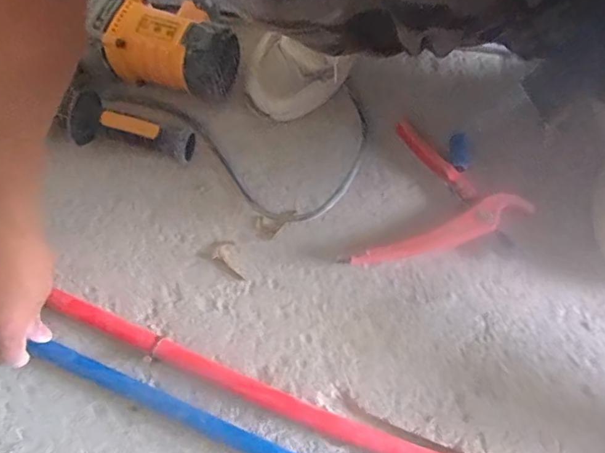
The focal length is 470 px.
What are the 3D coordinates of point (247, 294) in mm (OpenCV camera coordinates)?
(-59, 73, 500)

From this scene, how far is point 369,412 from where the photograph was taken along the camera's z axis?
1.511ft

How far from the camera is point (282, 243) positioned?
0.519 metres

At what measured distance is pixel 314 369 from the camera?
47.4 cm

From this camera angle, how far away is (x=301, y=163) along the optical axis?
0.565 meters

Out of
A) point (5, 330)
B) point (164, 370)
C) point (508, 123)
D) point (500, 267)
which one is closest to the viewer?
point (5, 330)

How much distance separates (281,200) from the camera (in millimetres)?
542

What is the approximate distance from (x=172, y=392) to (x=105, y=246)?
0.179 metres

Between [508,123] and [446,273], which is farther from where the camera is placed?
[508,123]

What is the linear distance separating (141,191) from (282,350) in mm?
247

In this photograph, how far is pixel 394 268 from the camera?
20.31 inches

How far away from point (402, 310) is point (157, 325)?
0.850 feet

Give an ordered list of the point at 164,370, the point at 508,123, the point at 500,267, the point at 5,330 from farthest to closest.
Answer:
the point at 508,123 > the point at 500,267 > the point at 164,370 > the point at 5,330

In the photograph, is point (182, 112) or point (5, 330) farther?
point (182, 112)

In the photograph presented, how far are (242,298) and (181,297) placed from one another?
0.212 ft

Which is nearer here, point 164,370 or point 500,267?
point 164,370

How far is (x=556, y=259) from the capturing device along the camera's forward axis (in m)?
0.523

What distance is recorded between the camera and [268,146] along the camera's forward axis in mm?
574

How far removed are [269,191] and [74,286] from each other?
239mm

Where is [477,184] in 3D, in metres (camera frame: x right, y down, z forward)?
(0.200, -0.049, 0.540)

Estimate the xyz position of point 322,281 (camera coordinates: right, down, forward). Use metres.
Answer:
(0.021, 0.060, 0.507)

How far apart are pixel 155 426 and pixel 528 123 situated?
21.22 inches

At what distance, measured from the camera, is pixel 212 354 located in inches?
18.57
